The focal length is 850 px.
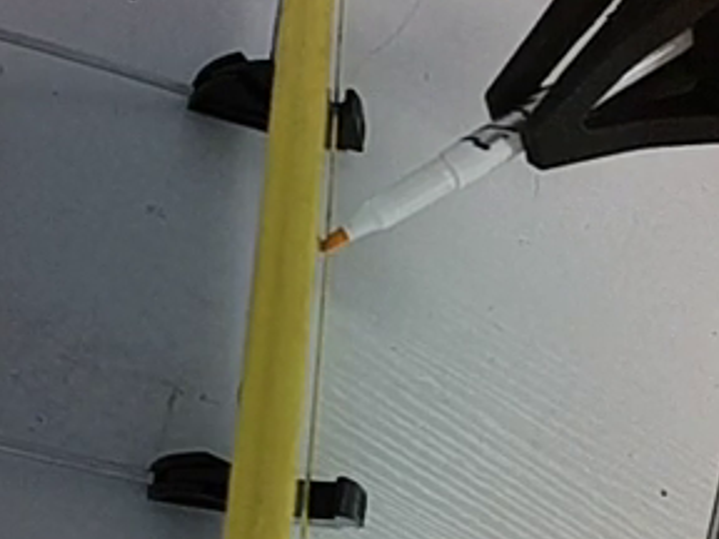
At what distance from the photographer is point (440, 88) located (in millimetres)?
402

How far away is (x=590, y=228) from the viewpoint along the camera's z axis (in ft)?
1.341

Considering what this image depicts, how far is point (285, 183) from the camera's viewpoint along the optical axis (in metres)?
0.078

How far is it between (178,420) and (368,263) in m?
0.104

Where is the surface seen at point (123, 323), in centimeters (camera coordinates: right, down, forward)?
(-8.2, 1.9, 28.9)

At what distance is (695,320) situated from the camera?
16.50 inches

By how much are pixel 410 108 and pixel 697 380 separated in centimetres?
19.5

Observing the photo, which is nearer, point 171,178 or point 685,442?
point 171,178

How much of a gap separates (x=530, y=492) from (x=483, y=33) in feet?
0.770

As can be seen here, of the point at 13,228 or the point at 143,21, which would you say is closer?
the point at 13,228

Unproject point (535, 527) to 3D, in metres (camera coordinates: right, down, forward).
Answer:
(0.073, 0.103, 0.329)

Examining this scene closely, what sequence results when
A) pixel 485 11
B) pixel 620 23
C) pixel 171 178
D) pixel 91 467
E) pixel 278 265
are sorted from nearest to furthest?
pixel 278 265
pixel 620 23
pixel 91 467
pixel 171 178
pixel 485 11

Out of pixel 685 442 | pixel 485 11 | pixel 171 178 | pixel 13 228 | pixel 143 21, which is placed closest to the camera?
pixel 13 228

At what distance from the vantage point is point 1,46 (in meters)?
0.312

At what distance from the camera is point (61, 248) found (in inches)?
11.41

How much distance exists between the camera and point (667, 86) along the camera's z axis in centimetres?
21.4

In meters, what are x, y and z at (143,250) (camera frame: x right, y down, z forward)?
(-0.079, -0.007, 0.303)

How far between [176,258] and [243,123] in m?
0.070

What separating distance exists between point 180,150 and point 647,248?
0.792 ft

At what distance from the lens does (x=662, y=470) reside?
0.370 meters

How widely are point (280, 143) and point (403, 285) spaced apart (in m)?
0.268

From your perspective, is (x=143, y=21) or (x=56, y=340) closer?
(x=56, y=340)

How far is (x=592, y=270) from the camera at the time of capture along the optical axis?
0.397 meters
